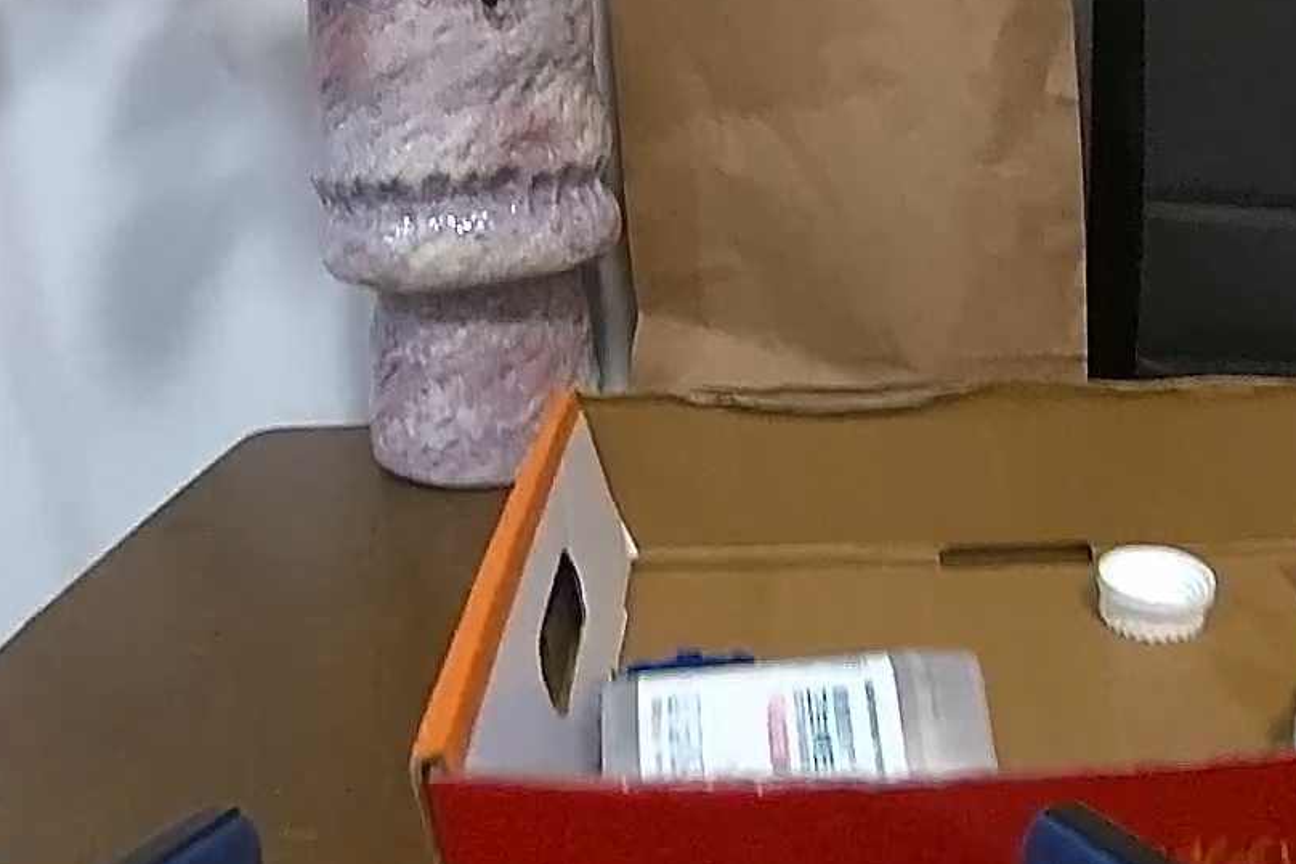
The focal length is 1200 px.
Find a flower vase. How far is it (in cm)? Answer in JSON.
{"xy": [469, 141], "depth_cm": 44.4}
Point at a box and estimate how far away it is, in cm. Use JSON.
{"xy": [655, 524], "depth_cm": 42.7}
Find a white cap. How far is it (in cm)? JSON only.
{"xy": [1154, 597], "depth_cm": 35.9}
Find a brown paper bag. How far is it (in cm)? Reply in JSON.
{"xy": [842, 53], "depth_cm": 46.6}
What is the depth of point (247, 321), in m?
0.627
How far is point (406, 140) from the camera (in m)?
0.445
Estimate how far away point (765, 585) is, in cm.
41.5
